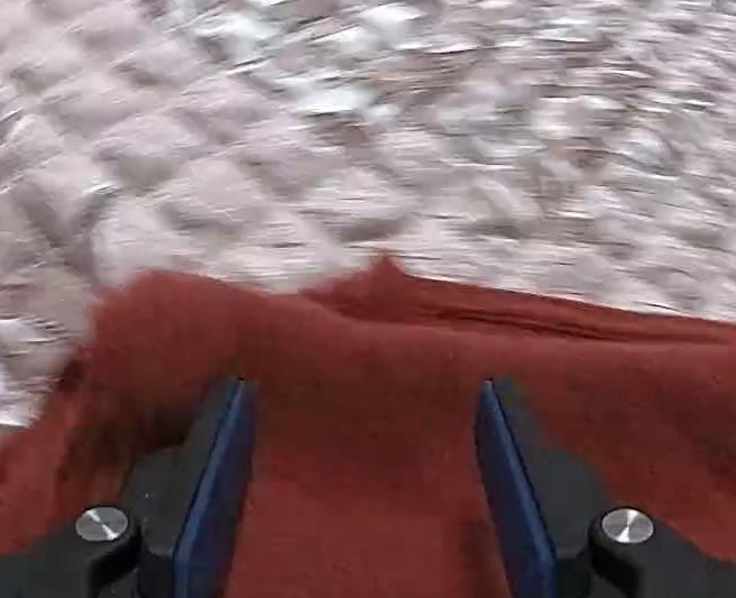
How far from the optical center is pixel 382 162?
8.44 inches

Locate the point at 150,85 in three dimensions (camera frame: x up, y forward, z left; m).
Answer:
(0.069, 0.211, 0.072)

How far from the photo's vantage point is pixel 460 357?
5.55 inches

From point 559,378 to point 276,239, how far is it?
8.6 centimetres

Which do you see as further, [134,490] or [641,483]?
[641,483]

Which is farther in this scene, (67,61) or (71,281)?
(67,61)

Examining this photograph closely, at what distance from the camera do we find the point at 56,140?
19.0cm

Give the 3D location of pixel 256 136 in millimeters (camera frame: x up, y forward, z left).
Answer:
(50, 209, 35)

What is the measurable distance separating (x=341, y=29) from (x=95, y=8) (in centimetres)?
9.6

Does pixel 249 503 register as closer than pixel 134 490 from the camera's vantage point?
No

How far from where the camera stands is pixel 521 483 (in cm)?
9.0

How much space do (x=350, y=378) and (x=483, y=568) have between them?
0.145 feet

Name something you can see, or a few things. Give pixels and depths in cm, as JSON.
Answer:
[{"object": "quilted pink cover", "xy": [146, 70], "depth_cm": 21.5}, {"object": "rust-red knitted garment", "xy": [651, 440], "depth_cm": 14.4}]

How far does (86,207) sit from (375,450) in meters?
0.108

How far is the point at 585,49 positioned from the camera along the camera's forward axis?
0.283 meters

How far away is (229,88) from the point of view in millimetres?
219

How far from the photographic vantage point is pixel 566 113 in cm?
25.1

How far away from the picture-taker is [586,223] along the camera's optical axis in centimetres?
21.8
